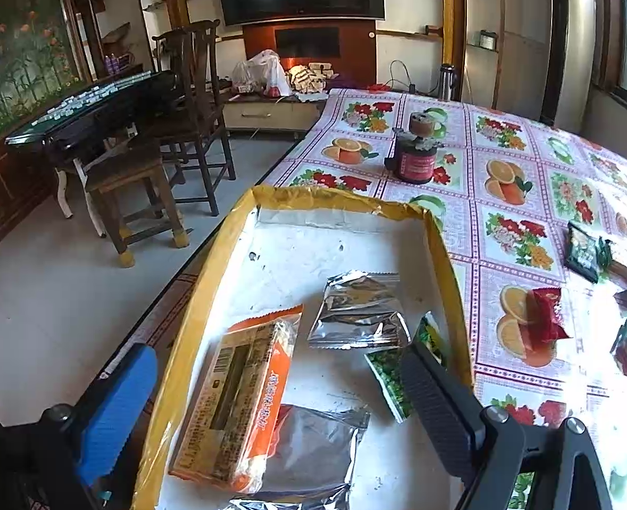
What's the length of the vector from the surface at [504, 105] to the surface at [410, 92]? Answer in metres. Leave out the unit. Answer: 0.73
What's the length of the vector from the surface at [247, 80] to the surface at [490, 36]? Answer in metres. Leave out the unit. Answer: 1.83
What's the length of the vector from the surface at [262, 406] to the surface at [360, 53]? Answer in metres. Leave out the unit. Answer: 2.51
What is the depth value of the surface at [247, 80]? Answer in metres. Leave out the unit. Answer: 2.15
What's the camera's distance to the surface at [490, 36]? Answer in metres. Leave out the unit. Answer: 1.54
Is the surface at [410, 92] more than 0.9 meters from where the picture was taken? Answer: yes
